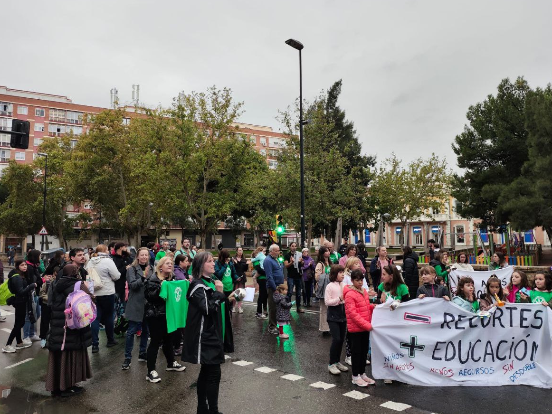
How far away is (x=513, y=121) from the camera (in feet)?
83.0

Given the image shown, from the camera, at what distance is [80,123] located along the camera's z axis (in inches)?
2757

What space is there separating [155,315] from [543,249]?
44.9 m

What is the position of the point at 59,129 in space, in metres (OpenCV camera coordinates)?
(-34.64, -12.35, 68.42)

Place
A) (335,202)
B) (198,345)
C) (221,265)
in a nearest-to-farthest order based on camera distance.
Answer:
(198,345)
(221,265)
(335,202)

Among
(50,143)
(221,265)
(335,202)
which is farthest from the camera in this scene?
(50,143)

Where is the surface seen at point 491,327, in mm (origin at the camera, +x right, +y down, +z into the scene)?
(3053, 1712, 6006)

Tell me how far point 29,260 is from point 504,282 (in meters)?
10.3

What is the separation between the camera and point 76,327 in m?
5.61

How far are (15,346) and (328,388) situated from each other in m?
6.61

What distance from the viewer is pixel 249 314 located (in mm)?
12129

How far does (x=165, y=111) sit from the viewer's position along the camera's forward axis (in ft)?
107

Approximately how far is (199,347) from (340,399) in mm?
2017

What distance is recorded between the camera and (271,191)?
27.4m

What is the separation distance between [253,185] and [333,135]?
6.42 metres

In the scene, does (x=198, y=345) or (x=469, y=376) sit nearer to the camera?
(x=198, y=345)

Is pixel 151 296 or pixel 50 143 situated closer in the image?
pixel 151 296

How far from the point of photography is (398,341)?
20.1ft

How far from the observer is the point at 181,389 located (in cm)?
581

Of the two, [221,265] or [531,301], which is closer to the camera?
[531,301]

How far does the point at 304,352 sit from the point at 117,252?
175 inches

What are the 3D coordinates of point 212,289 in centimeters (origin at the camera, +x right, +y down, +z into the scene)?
(-69, 90, 468)

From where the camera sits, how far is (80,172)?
120 ft
